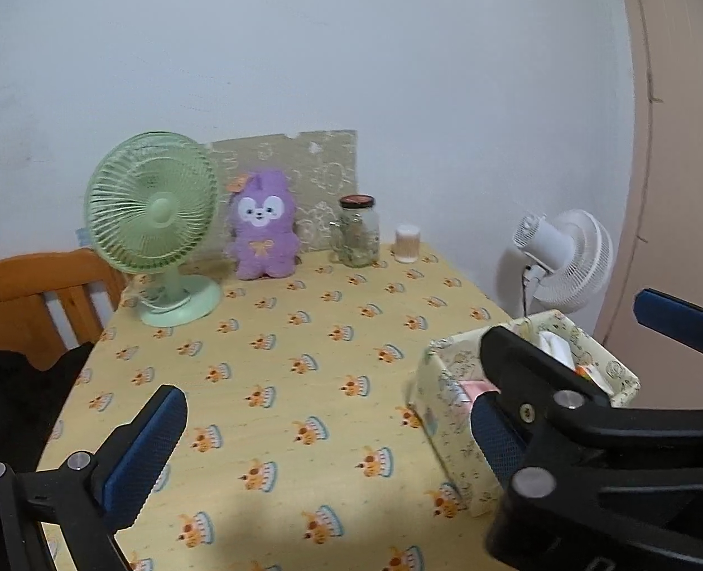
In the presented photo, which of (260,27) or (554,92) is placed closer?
(260,27)

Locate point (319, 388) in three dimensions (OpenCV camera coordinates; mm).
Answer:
(-39, 128, 412)

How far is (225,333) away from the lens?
1.693 feet

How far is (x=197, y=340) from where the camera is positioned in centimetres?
49.7

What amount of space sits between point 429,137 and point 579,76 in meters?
0.61

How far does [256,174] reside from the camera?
0.68m

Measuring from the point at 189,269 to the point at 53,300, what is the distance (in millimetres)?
422

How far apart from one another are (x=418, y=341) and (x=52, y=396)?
909 mm

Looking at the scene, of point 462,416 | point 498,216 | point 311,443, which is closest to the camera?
point 462,416

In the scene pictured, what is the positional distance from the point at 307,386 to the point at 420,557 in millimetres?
251

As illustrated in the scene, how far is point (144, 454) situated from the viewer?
0.246 ft

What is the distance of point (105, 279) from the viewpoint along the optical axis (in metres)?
0.66

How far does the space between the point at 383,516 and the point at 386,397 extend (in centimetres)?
15.6

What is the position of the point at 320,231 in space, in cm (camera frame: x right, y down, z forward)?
(-7.1, -12.5, 79.1)

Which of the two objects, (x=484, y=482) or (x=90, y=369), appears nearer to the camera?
(x=484, y=482)

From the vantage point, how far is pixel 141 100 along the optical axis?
0.55 metres

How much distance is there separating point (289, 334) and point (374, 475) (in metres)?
0.27

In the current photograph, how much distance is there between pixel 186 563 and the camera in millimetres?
198

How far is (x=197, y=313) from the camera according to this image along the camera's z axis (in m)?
0.56

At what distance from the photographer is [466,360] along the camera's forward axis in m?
0.35

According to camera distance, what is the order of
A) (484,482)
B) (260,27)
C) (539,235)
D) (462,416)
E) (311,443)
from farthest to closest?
(539,235)
(260,27)
(311,443)
(462,416)
(484,482)

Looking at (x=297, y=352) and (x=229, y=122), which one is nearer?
(x=297, y=352)

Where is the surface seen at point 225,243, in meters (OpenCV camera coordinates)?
(-0.283, -0.094, 0.733)
